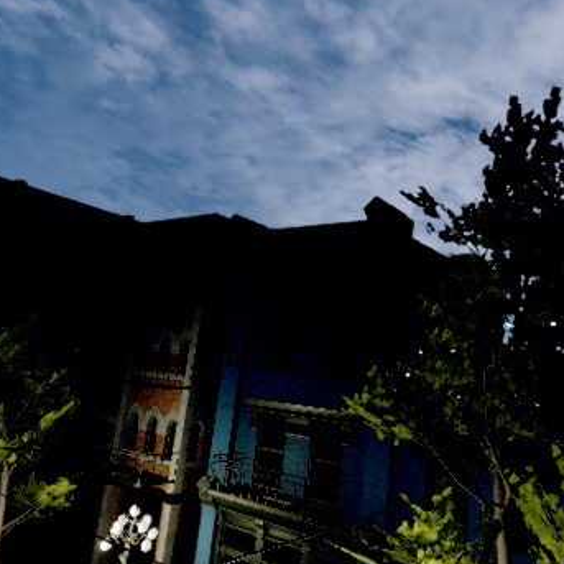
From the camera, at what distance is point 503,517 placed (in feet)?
22.6

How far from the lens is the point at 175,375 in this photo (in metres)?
17.5

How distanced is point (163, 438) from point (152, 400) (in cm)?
136

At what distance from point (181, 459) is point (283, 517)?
4.62 metres

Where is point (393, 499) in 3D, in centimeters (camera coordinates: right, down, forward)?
(257, 477, 1177)

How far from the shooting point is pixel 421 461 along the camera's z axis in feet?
37.7

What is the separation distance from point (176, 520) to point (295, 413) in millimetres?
5596

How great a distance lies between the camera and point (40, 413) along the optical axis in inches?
617

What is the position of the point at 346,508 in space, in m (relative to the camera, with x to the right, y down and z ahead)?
(1.59, 5.19, 12.44)

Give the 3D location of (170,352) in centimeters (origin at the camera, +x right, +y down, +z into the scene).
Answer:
(-350, 224, 1832)

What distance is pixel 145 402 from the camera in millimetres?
18371

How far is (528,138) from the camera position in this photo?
6599mm

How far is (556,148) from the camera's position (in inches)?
252

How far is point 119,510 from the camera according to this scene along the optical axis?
1831 centimetres

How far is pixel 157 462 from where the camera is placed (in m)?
17.3

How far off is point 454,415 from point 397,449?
4101 millimetres
